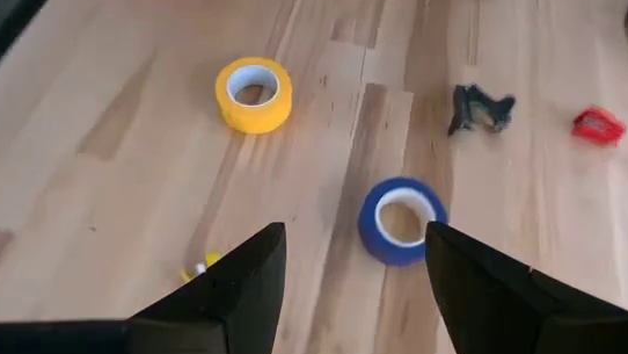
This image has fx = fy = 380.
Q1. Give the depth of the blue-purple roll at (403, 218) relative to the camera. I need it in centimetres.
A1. 29 cm

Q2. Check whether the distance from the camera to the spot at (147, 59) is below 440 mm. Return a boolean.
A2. true

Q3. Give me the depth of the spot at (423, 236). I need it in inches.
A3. 11 in

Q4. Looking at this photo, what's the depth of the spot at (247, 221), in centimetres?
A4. 29 cm

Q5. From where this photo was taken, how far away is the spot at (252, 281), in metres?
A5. 0.07 m

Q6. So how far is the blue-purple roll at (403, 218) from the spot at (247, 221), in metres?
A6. 0.12 m

